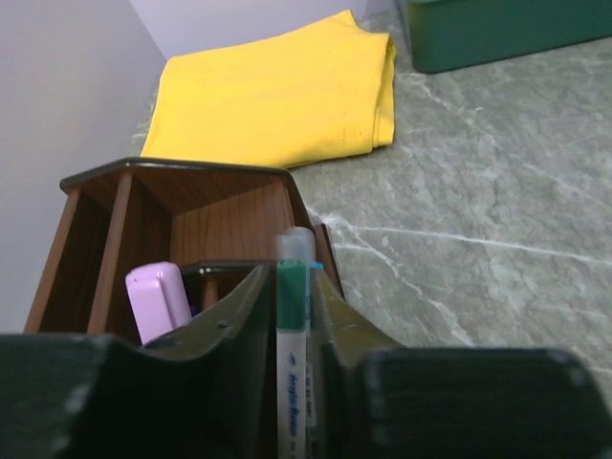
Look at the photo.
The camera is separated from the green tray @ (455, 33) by 37.1 centimeters.
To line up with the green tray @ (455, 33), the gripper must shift right.
